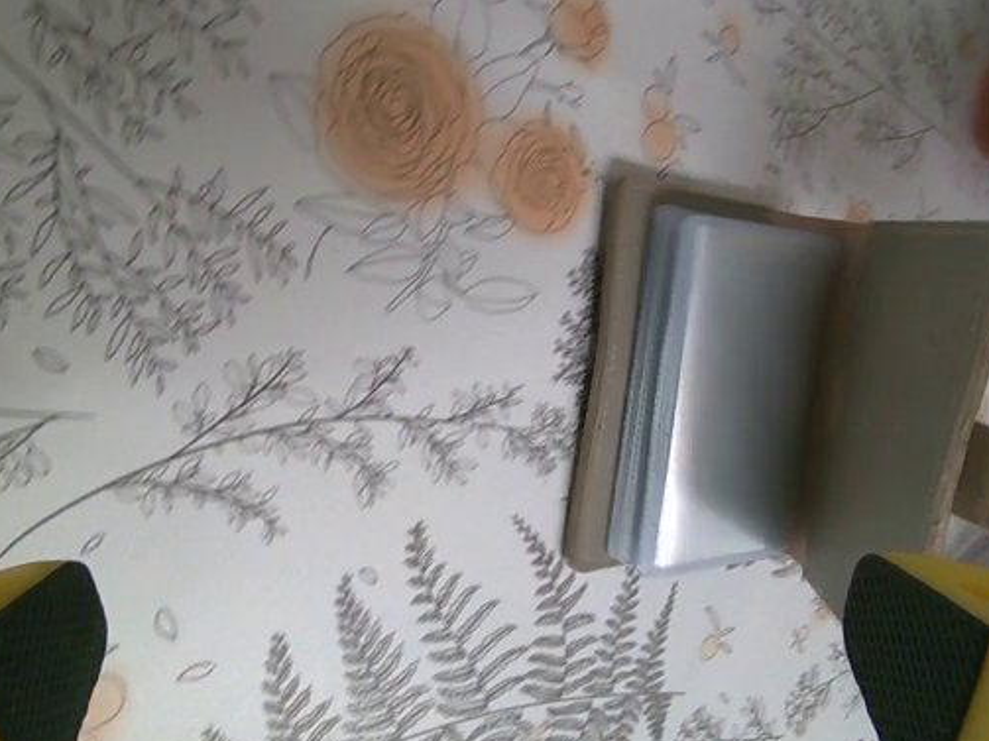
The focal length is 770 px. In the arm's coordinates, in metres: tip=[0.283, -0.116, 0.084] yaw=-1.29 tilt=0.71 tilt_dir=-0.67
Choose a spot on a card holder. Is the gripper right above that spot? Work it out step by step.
Card holder: at (901, 354)
Where the gripper would land: (262, 470)
Offset right in the image ~ 0.155 m
Offset up in the image ~ 0.016 m
Image right, in the arm's axes = (cos(yaw), sin(yaw)) = (cos(-1.29), sin(-1.29)) = (0.277, -0.961)
Image up, in the arm's axes = (-sin(yaw), cos(yaw)) = (0.961, 0.277)
Move = offset right * image right + offset up * image up = 0.155 * (0.277, -0.961) + 0.016 * (0.961, 0.277) = (0.058, -0.145) m
Goal = tip + move = (0.283, -0.116) + (0.058, -0.145) = (0.341, -0.261) m
Distance to move = sqrt(0.058**2 + (-0.145)**2) = 0.156 m
Lined up (within 0.02 m)? 0.156 >= 0.02, so no
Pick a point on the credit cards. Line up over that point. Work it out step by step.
Credit cards: at (738, 392)
Where the gripper would land: (262, 470)
Offset right in the image ~ 0.125 m
Offset up in the image ~ 0.004 m
Image right, in the arm's axes = (cos(yaw), sin(yaw)) = (cos(-1.29), sin(-1.29)) = (0.277, -0.961)
Image up, in the arm's axes = (-sin(yaw), cos(yaw)) = (0.961, 0.277)
Move = offset right * image right + offset up * image up = 0.125 * (0.277, -0.961) + 0.004 * (0.961, 0.277) = (0.038, -0.119) m
Goal = tip + move = (0.283, -0.116) + (0.038, -0.119) = (0.321, -0.235) m
Distance to move = sqrt(0.038**2 + (-0.119)**2) = 0.125 m
Lined up before moving (within 0.02 m)? 0.125 >= 0.02, so no
